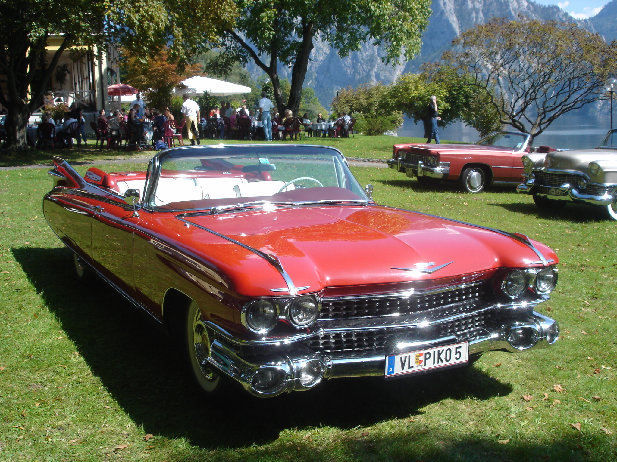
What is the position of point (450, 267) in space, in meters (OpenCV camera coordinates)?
(0.77, 0.20, 2.96)

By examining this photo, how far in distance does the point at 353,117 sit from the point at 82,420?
115 feet

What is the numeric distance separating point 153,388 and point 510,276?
226 centimetres

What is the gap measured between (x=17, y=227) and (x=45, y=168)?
699 cm

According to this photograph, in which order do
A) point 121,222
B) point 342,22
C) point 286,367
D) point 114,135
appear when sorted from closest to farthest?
1. point 286,367
2. point 121,222
3. point 114,135
4. point 342,22

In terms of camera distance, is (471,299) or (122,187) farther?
(122,187)

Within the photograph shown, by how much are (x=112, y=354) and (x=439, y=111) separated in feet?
113

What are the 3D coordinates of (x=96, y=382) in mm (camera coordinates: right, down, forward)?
(-1335, 957, 3461)

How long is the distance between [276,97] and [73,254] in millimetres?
20922

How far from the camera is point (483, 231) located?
140 inches

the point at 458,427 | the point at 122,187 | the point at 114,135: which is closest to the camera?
the point at 458,427

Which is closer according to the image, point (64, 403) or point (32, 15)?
point (64, 403)

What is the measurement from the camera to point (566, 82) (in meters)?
22.2

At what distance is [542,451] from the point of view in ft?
9.27

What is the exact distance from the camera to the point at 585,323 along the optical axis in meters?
4.64

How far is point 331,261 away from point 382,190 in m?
8.96

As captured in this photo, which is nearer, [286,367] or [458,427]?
[286,367]

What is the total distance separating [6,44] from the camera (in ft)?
49.1

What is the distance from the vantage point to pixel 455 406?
327 cm

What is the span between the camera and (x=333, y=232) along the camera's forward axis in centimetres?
325

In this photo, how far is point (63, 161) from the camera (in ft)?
19.6

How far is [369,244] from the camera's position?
305 centimetres

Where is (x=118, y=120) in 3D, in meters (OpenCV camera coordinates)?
(-6.71, -3.92, 19.45)
